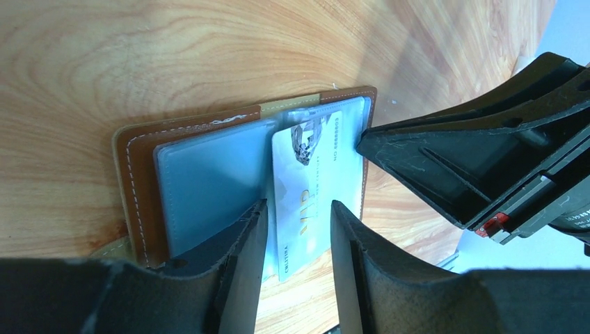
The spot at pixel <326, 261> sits 233 mm from the camera.
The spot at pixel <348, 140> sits 181 mm from the camera.
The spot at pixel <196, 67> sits 107 mm from the camera.
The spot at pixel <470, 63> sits 339 mm from the camera.
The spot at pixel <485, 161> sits 167 mm from the camera.
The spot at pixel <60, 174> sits 87 mm from the camera.
